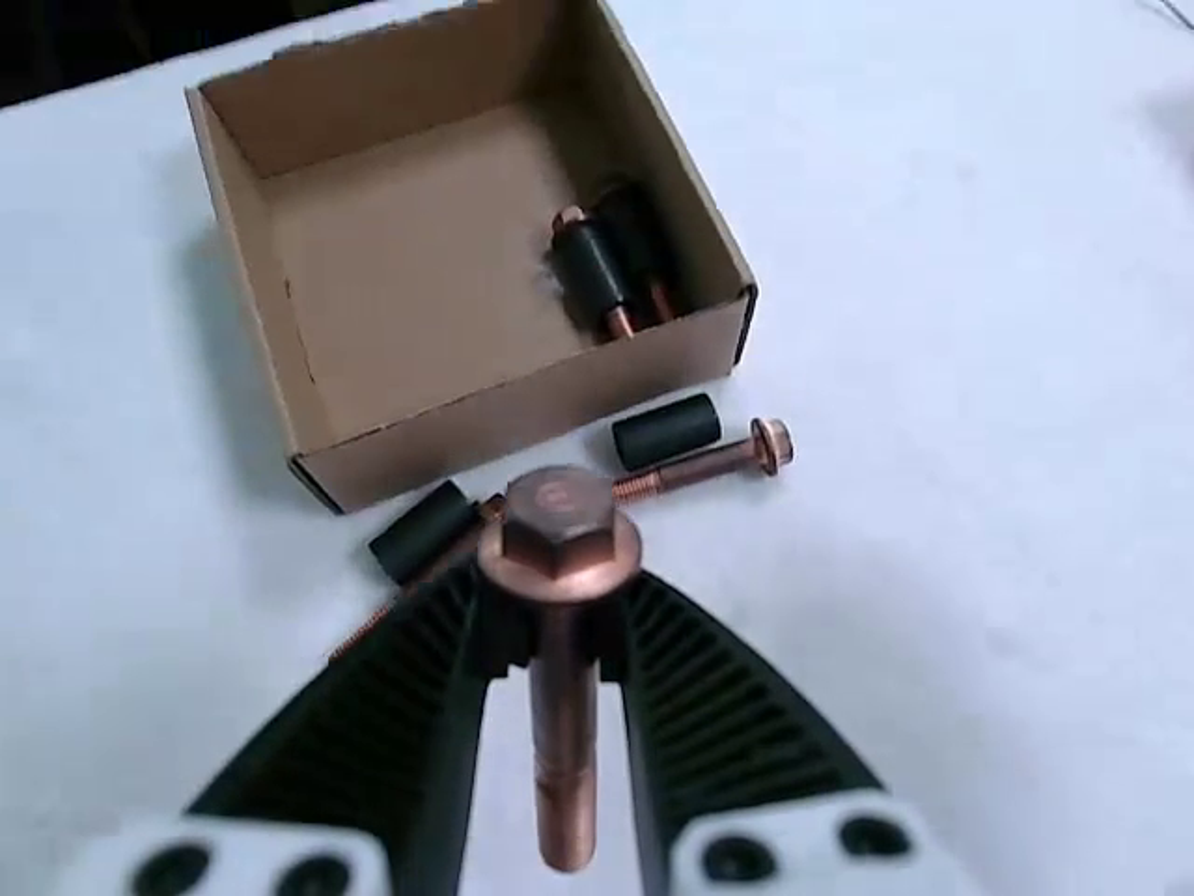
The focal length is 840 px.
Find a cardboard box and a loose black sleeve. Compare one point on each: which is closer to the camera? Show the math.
Cardboard box: pixel (301, 336), depth ≈ 31.6 cm
Loose black sleeve: pixel (666, 426), depth ≈ 28.2 cm
Depths: 28.2 < 31.6
Closer: loose black sleeve
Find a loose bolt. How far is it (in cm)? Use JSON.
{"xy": [719, 462], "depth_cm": 28.2}
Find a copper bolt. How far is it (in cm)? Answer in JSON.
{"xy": [564, 749], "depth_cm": 13.7}
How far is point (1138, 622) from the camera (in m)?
0.268
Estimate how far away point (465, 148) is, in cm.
34.7
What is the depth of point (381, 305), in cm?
32.1
